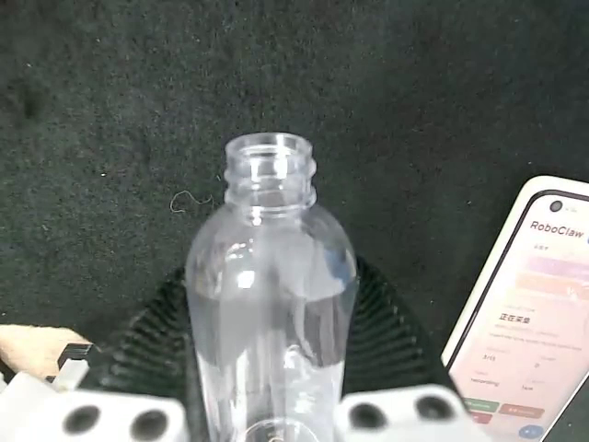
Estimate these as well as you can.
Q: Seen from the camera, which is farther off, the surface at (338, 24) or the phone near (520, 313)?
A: phone near (520, 313)
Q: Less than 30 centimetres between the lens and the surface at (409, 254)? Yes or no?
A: Yes.
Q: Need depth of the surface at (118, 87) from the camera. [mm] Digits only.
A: 157
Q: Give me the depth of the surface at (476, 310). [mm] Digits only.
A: 186
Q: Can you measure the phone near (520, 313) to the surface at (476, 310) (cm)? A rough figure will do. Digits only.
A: 2
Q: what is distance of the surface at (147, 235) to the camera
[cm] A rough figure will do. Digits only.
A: 18
